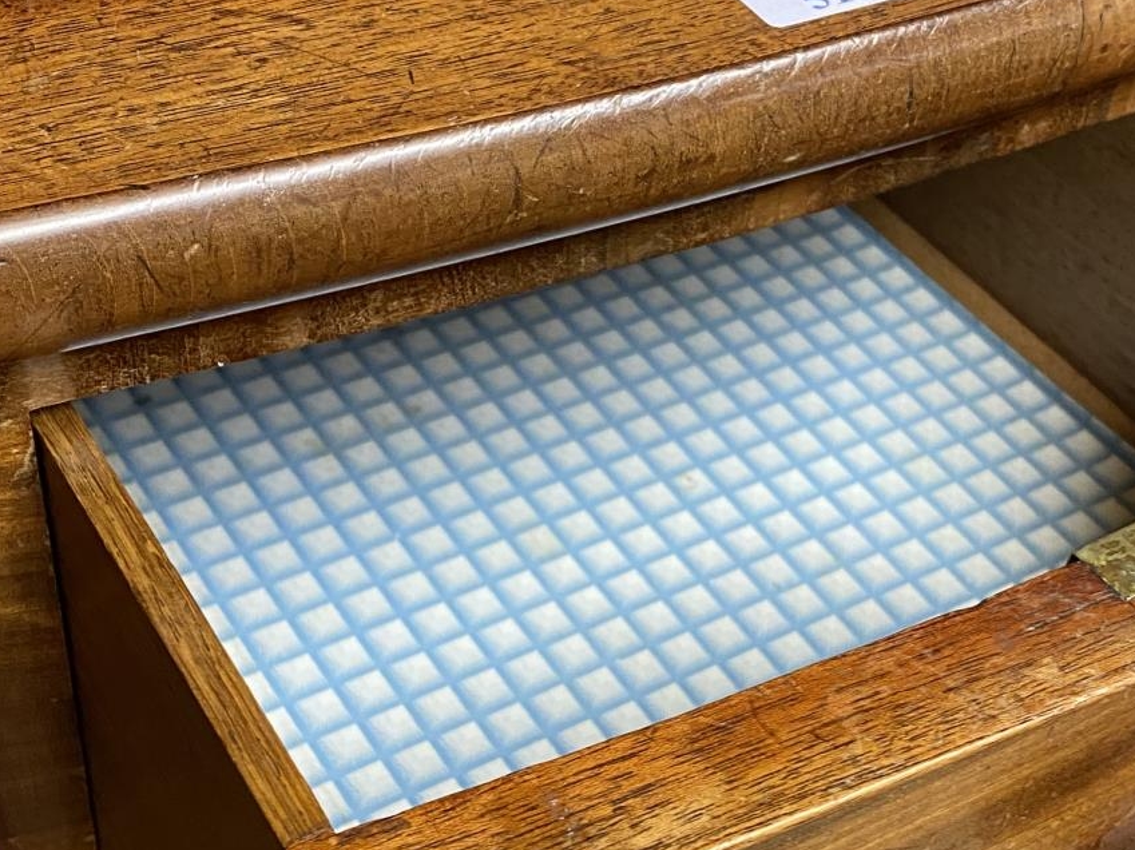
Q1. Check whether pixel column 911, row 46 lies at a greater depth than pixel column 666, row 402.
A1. No

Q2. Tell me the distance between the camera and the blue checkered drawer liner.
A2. 80.4 cm

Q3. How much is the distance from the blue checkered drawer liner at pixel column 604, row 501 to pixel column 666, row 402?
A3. 5.7 cm

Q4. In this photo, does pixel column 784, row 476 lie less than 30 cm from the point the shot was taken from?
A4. No

